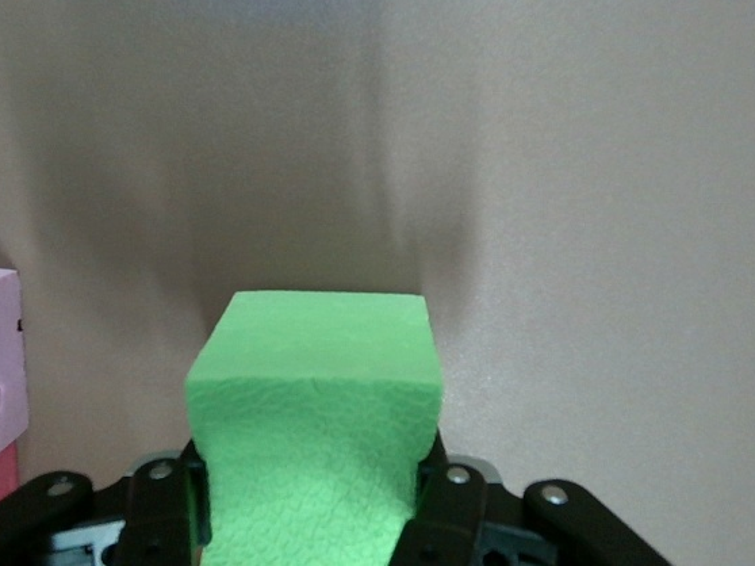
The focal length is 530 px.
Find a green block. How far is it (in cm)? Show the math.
Location: (314, 389)
Edge pixels: (191, 428), (436, 428)
Size in the image = 436 - 191 = 245 px
Actual size: about 5.5 cm
Depth = focal length * actual size / size in the image = 530 * 5.5 / 245 = 11.9 cm
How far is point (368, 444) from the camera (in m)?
0.119
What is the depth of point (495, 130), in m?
0.161
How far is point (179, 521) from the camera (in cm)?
9.0
